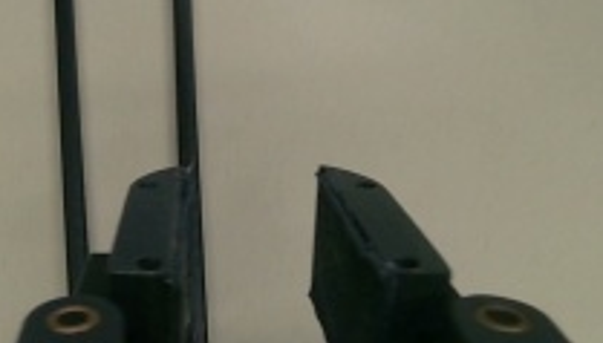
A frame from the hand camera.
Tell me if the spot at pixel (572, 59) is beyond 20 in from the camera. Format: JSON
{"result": false}
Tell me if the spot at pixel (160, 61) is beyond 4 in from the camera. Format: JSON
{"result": true}
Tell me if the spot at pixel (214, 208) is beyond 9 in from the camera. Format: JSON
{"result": false}
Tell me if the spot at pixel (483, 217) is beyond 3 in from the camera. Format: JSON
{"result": true}
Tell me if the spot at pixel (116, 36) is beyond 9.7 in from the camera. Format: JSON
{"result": false}
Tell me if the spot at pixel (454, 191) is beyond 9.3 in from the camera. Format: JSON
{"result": false}
